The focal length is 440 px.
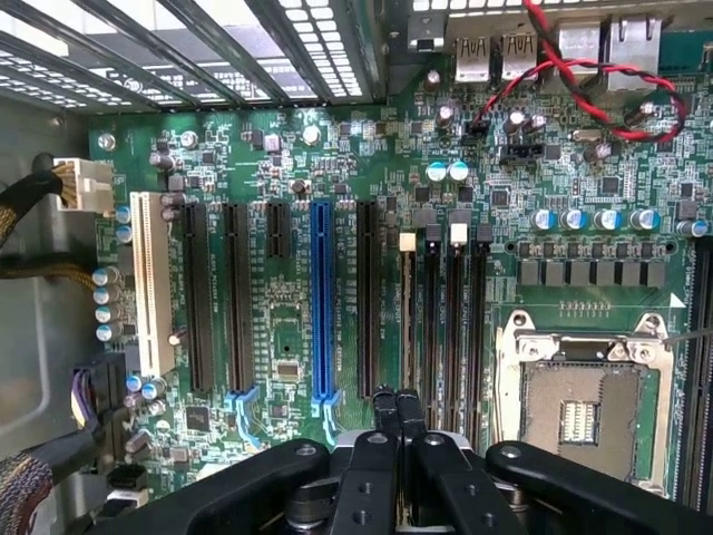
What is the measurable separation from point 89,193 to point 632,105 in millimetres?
233

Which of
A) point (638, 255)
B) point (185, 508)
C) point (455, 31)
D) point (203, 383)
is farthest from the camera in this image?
point (203, 383)

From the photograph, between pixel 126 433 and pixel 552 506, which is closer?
pixel 552 506

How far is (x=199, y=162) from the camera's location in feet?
0.673

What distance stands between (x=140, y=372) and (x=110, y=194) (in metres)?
0.088

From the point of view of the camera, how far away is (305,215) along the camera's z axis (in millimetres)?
202

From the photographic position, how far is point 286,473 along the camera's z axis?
93 mm

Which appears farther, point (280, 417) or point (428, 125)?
point (280, 417)

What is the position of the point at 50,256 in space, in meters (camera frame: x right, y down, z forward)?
(-0.135, -0.007, 0.193)

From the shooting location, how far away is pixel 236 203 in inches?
7.73

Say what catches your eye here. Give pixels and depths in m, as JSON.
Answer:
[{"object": "CPU socket", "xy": [580, 408], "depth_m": 0.196}, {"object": "big green motherboard", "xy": [279, 156], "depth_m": 0.200}]

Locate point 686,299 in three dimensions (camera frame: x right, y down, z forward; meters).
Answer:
(0.142, 0.012, 0.187)

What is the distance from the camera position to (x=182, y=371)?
21.9 cm

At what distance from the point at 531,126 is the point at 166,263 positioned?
0.173 m

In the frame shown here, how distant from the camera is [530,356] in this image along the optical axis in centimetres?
19.2

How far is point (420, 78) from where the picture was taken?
190 millimetres

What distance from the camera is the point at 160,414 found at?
222mm

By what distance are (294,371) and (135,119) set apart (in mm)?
141
